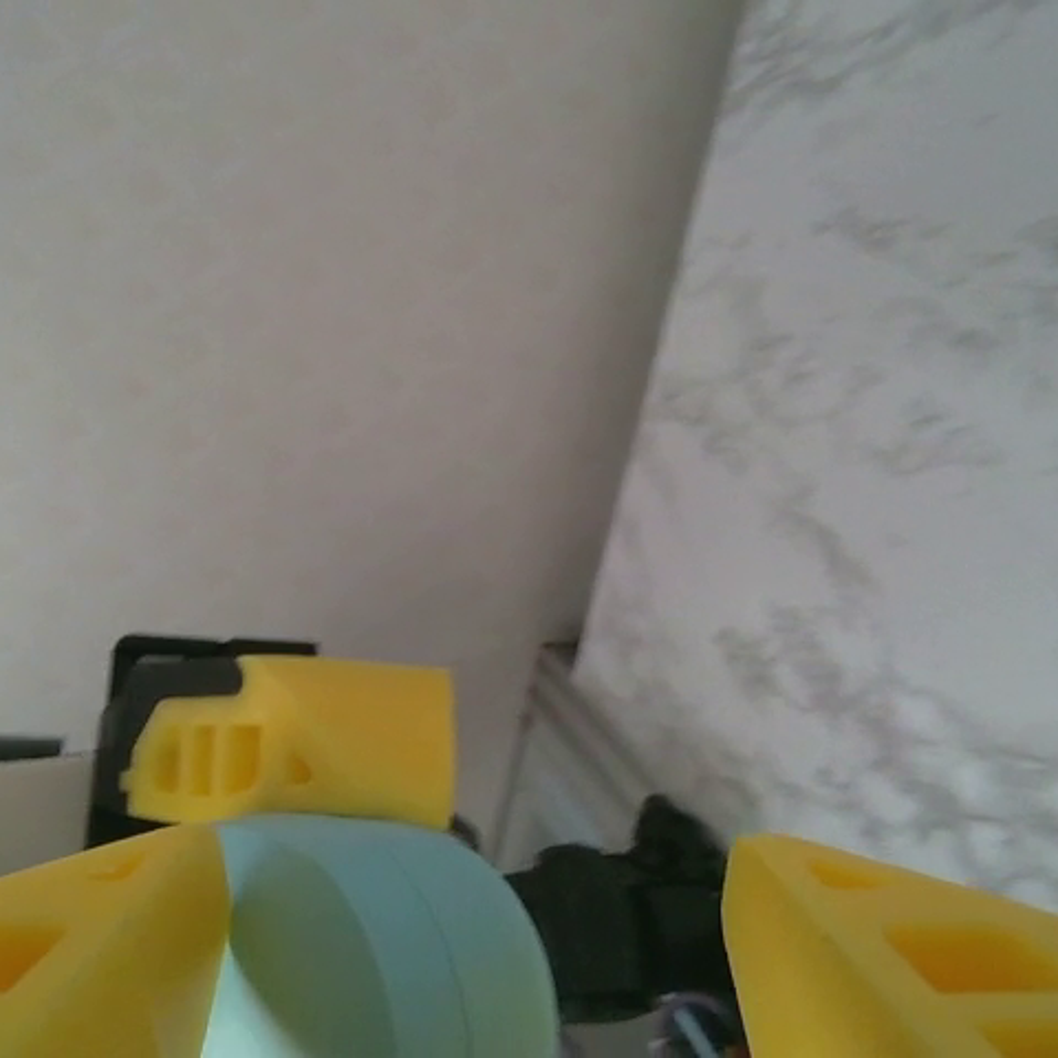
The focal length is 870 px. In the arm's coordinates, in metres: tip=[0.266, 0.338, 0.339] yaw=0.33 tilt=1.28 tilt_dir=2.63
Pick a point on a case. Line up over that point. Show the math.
Case: at (395, 951)
Going straight down, the gripper lands at: (484, 856)
Offset right in the image ≈ 0.006 m, after correcting for the viewing angle (in raw pixels, the point is left of the landing spot)
Offset up in the image ≈ -0.008 m
Image right, in the arm's axes = (cos(yaw), sin(yaw)) = (cos(0.33), sin(0.33)) = (0.946, 0.324)
Image up, in the arm's axes = (-sin(yaw), cos(yaw)) = (-0.324, 0.946)
Move = offset right × image right + offset up × image up = 0.006 × (0.946, 0.324) + (-0.008) × (-0.324, 0.946) = (0.008, -0.006) m
Target = tip + move = (0.266, 0.338) + (0.008, -0.006) = (0.274, 0.332) m
Distance to move = √(0.008² + (-0.006)²) = 0.010 m
Already lined up (within 0.02 m)? 0.010 < 0.02, so yes
